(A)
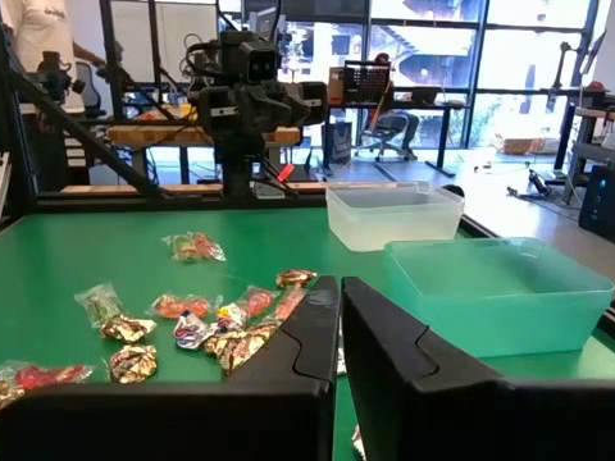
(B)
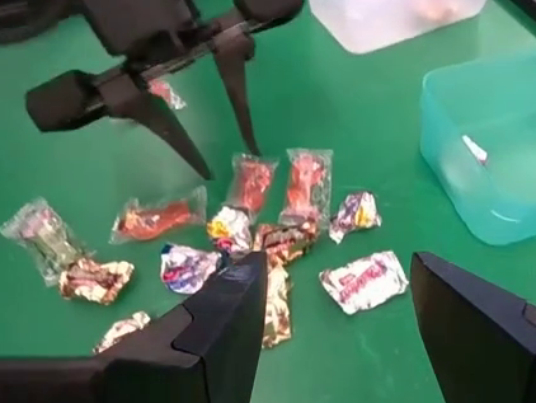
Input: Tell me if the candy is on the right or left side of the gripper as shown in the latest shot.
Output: right
